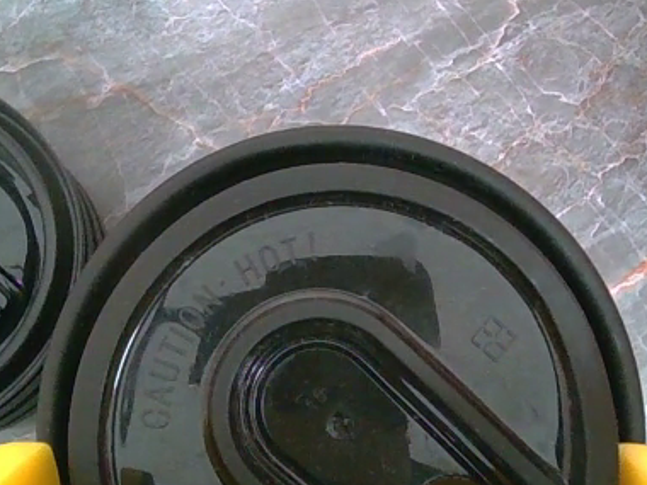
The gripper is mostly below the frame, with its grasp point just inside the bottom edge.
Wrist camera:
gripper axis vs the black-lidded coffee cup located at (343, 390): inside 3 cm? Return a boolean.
True
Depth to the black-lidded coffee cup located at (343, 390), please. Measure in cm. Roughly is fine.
Approx. 9 cm.
